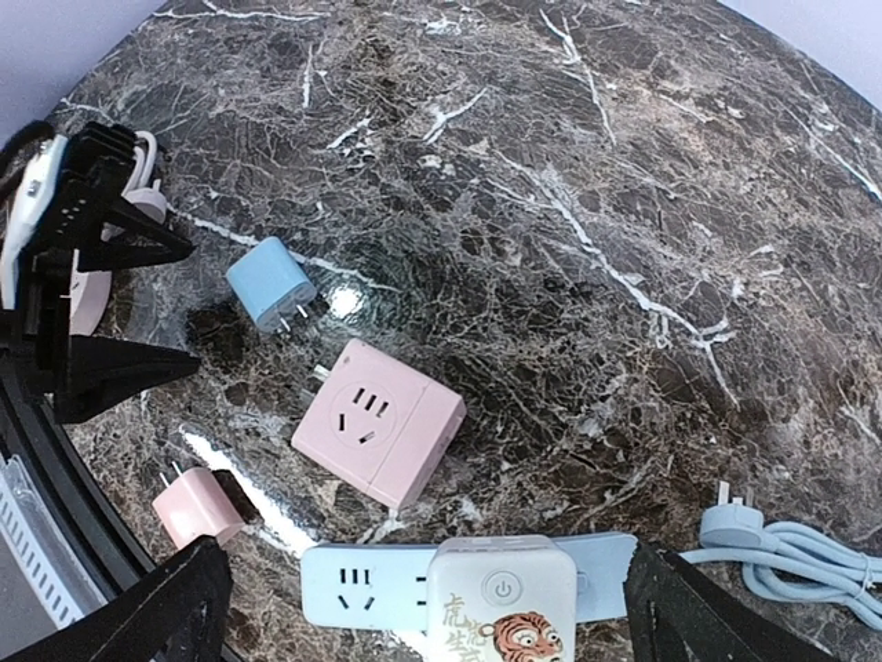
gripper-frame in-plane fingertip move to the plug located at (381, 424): Left: 2.2 centimetres, down: 3.7 centimetres
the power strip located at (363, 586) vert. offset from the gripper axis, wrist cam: Down: 12.0 centimetres
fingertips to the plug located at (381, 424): 11.4 centimetres
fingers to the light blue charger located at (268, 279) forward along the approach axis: 19.4 centimetres
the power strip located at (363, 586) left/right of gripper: Left
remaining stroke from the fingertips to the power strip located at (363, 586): 7.5 centimetres
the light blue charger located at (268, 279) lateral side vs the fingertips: Left
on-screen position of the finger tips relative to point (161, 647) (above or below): Above
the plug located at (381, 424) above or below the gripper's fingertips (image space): Above
